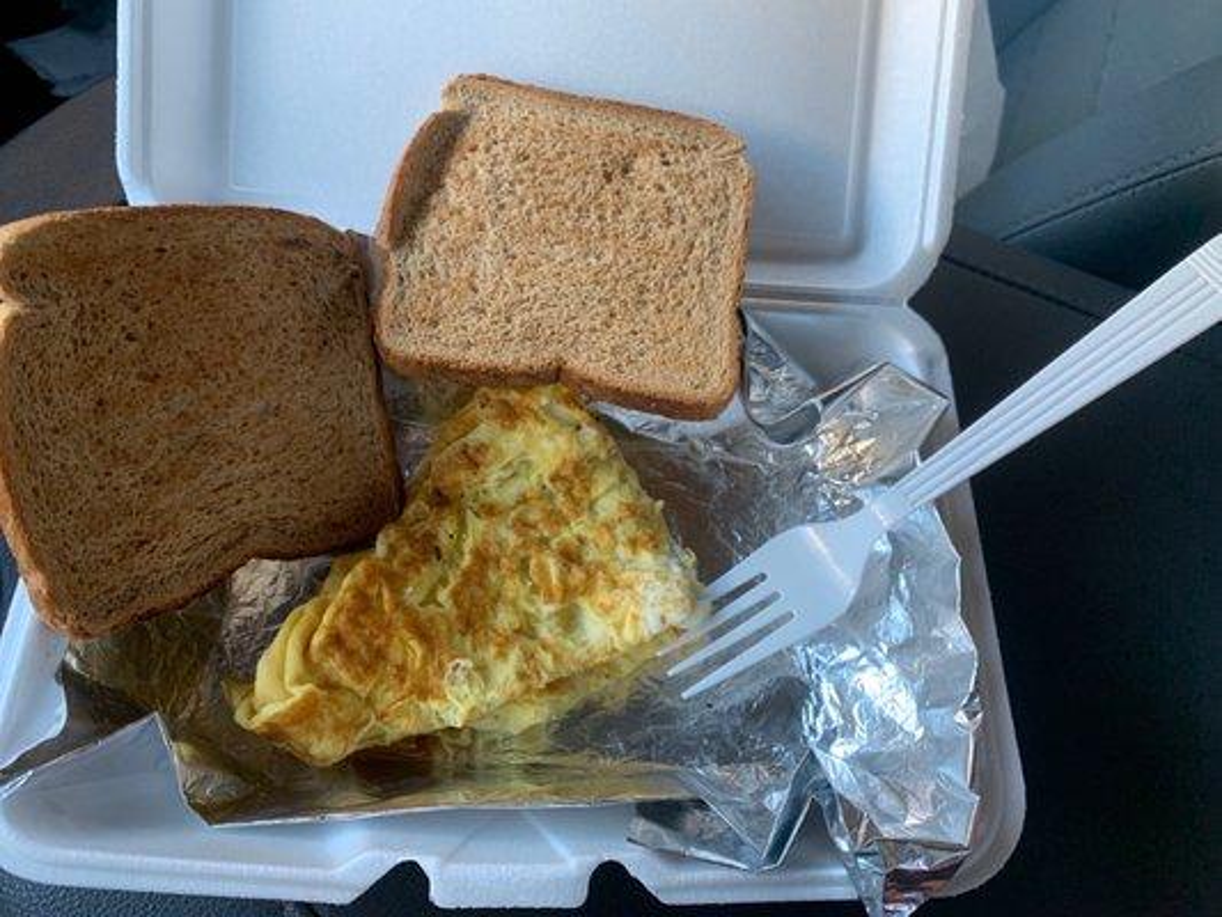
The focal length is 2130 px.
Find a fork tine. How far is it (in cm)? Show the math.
Pixel: (746, 659)
Edges: (684, 698), (792, 631)
Size in pixels = √((792 - 684)² + (698 - 631)²) = 127 px
Physical size ≈ 3.4 cm
Distance from the camera = focal length · physical size / size in pixels = 2130 · 3.4 / 127 = 57.0 cm
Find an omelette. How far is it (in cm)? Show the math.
Pixel: (478, 588)
Edges: (262, 734), (633, 477)
Size in pixels = √((633 - 262)² + (734 - 477)²) = 451 px
Physical size ≈ 12.0 cm
Distance from the camera = focal length · physical size / size in pixels = 2130 · 12.0 / 451 = 56.7 cm
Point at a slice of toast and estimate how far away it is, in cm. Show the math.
Pixel: (567, 251)
Edges: (384, 214), (741, 283)
Size in pixels = √((741 - 384)² + (283 - 214)²) = 364 px
Physical size ≈ 10.0 cm
Distance from the camera = focal length · physical size / size in pixels = 2130 · 10.0 / 364 = 58.5 cm
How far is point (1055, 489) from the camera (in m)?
0.62
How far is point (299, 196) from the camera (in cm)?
60.4
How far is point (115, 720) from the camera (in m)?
0.54
